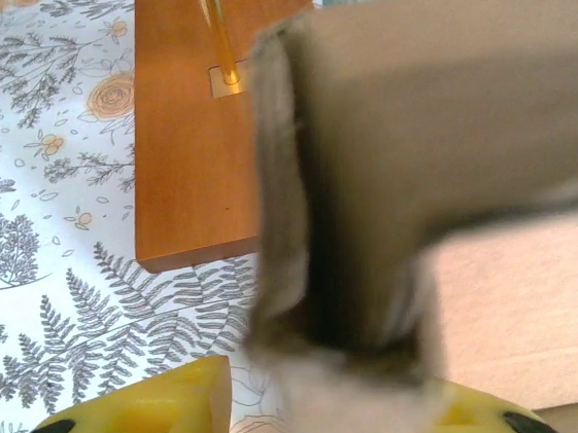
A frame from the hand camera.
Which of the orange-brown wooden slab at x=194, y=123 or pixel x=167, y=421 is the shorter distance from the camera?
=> Pixel x=167, y=421.
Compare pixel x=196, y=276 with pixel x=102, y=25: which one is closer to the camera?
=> Pixel x=196, y=276.
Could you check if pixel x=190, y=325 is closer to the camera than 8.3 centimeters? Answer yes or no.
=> No.
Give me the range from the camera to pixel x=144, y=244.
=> 19.3 centimeters.
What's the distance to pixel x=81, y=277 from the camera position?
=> 20.8 centimeters.
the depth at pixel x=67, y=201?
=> 23.2 centimeters.
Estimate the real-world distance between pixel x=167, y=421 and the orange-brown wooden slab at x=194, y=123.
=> 18.1 centimeters.
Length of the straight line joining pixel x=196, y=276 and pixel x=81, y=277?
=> 6.3 centimeters.
